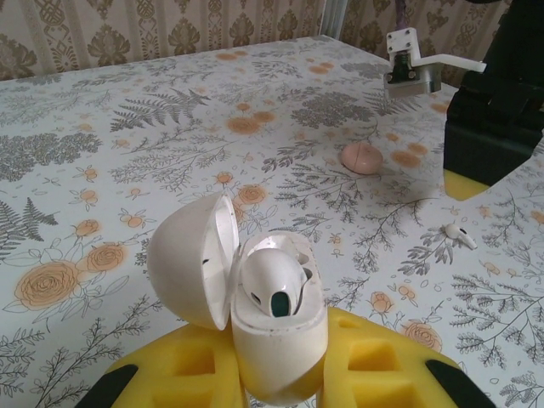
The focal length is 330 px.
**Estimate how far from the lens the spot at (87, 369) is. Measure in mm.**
I'd say 201 millimetres.

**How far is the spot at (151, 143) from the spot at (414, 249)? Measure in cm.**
roughly 31.2 centimetres

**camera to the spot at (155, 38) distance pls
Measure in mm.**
It's 584 millimetres away.

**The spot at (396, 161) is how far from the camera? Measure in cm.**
The camera is 42.8 centimetres from the spot at (396, 161).

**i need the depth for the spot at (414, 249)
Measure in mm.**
About 313 millimetres.

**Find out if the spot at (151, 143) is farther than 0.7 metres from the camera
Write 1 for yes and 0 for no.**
0

